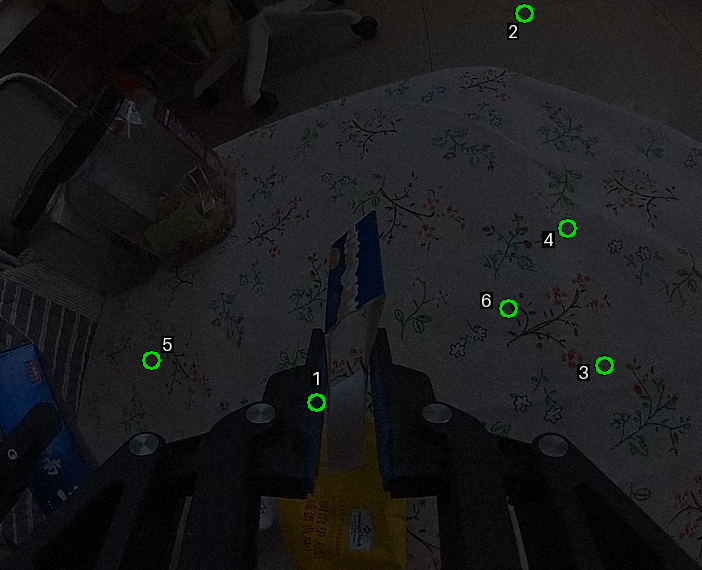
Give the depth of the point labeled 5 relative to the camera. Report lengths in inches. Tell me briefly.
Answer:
Maybe 12.0 in.
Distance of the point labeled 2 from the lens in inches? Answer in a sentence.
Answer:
I'd estimate 24.5 in.
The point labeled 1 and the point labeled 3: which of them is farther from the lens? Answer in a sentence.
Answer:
The more distant is the point labeled 3.
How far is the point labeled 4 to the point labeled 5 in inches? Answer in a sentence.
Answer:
It comes to 13.5 in.
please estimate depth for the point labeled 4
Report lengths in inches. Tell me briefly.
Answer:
Close to 7.7 in.
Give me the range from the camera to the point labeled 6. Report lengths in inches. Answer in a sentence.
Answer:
It's roughly 7.6 in from the lens.
